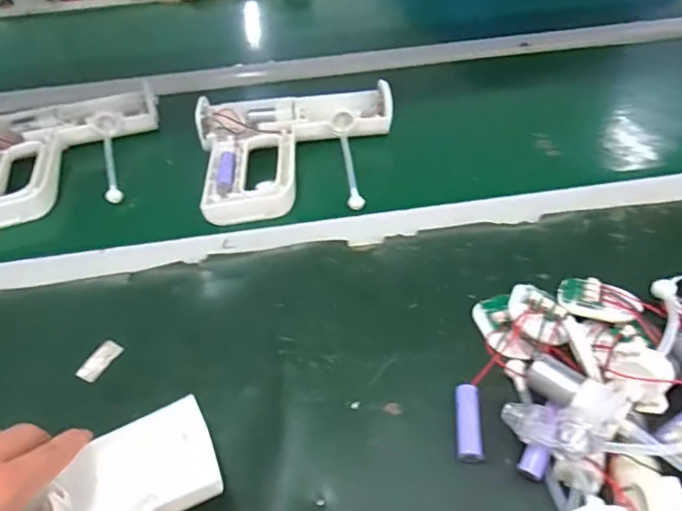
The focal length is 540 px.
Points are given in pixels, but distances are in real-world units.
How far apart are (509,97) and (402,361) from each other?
61.9cm

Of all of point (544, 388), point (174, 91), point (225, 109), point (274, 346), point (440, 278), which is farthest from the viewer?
point (174, 91)

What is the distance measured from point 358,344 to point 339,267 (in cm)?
8.0

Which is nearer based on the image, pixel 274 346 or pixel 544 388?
pixel 544 388

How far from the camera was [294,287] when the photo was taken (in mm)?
453

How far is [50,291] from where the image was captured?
458mm

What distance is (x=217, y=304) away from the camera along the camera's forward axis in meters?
0.452

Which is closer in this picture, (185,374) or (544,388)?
(544,388)

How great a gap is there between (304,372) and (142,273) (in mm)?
181

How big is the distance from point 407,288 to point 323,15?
2.660 feet

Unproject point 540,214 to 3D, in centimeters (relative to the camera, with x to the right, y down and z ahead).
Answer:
(18.4, -3.8, 50.1)

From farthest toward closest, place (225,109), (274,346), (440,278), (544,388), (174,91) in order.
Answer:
(174,91), (225,109), (440,278), (274,346), (544,388)

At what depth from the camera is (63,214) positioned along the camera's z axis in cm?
57.3

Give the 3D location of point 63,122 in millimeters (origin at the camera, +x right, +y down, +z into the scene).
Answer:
(-328, -157, 642)

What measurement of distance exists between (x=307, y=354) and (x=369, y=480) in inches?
3.94

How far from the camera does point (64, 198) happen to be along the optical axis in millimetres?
587

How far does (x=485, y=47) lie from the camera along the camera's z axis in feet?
2.586

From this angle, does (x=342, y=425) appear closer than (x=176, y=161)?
Yes

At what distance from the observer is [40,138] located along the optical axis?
630 millimetres

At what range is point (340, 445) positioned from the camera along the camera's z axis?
0.361 meters

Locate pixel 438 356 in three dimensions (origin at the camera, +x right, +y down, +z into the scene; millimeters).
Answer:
(73, 76, 409)

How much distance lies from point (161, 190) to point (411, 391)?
374mm

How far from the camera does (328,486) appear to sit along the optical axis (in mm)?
343
